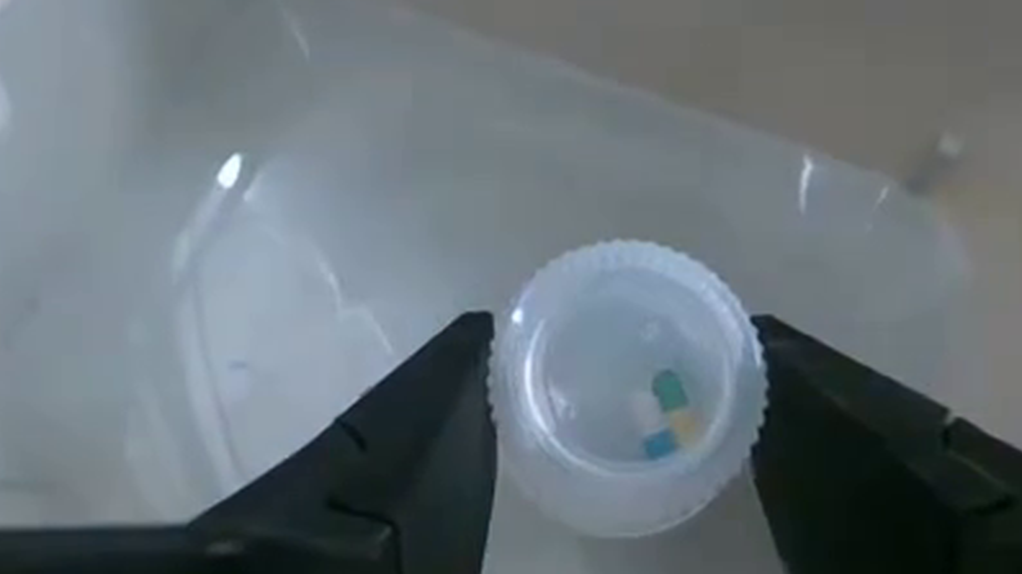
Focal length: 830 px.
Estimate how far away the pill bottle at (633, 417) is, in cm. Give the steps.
Actual size ≈ 3.2 cm
Opposite edges: (608, 244), (650, 534)
Apparent size = √((650 - 608)² + (534 - 244)²) = 293 px
Distance = focal length · actual size / apparent size = 830 · 3.2 / 293 = 9.1 cm
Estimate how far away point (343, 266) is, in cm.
17.6
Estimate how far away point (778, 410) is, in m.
0.089
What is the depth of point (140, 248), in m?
0.180
